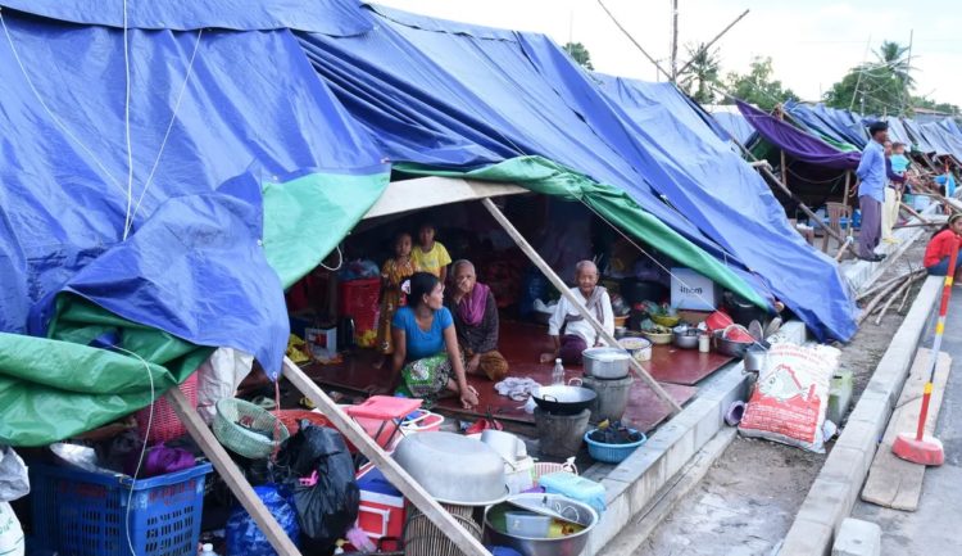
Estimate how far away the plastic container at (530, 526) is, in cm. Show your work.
Edges: (505, 522), (549, 528)
Real size: about 20.8 cm
Size in pixels = sqrt((549 - 505)^2 + (528 - 522)^2) = 44 px
Focal length: about 850 px
Distance from the camera = focal length * real size / size in pixels = 850 * 20.8 / 44 = 401.8 cm
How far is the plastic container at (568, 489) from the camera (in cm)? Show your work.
Edges: (540, 476), (606, 503)
Real size: about 36.1 cm
Size in pixels = sqrt((606 - 540)^2 + (503 - 476)^2) = 71 px
Distance from the camera = focal length * real size / size in pixels = 850 * 36.1 / 71 = 432.2 cm
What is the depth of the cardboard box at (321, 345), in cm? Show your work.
Edges: (321, 328), (321, 362)
Real size: about 29.7 cm
Size in pixels = 362 - 328 = 34 px
Distance from the camera = focal length * real size / size in pixels = 850 * 29.7 / 34 = 742.5 cm
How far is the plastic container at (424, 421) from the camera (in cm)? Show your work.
Edges: (399, 425), (444, 420)
Real size: about 26.2 cm
Size in pixels = sqrt((444 - 399)^2 + (425 - 420)^2) = 45 px
Distance from the camera = focal length * real size / size in pixels = 850 * 26.2 / 45 = 494.9 cm
